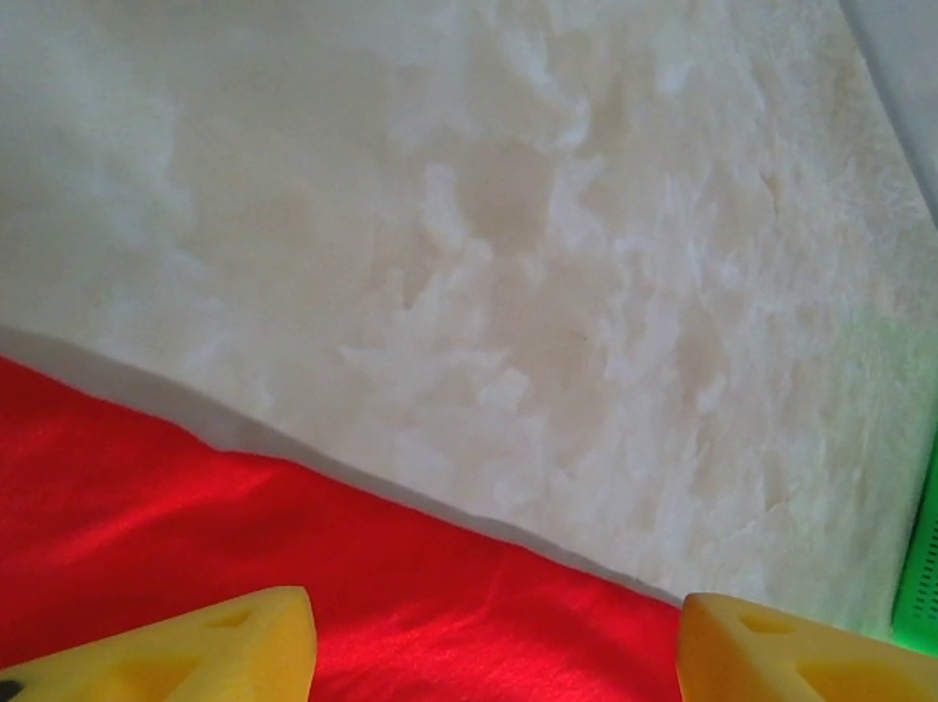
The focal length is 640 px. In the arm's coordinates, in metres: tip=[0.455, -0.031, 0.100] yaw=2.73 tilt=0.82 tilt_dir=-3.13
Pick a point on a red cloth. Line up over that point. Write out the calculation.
Red cloth: at (474, 652)
Spot straight below the gripper: (269, 503)
Offset right in the image ≈ 0.065 m
Offset up in the image ≈ -0.064 m
Image right, in the arm's axes = (cos(yaw), sin(yaw)) = (cos(2.73), sin(2.73)) = (-0.916, 0.400)
Image up, in the arm's axes = (-sin(yaw), cos(yaw)) = (-0.400, -0.916)
Move = offset right × image right + offset up × image up = 0.065 × (-0.916, 0.400) + (-0.064) × (-0.400, -0.916) = (-0.034, 0.085) m
Goal = tip + move = (0.455, -0.031) + (-0.034, 0.085) = (0.421, 0.054) m
Length of the move = √((-0.034)² + 0.085²) = 0.092 m
Already lined up (within 0.02 m)? 0.092 ≥ 0.02, so no
